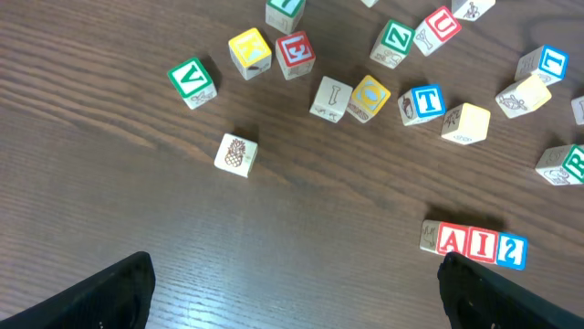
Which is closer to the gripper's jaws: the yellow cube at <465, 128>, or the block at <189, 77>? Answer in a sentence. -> That's the block.
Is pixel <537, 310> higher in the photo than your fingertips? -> No.
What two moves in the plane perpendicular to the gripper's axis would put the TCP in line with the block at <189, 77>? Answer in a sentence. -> It's 92 mm left and 27 mm up.
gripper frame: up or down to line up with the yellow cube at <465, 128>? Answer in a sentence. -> The gripper should go down.
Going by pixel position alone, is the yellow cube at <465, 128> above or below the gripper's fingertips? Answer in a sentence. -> The yellow cube at <465, 128> appears above the gripper's fingertips in the photo.
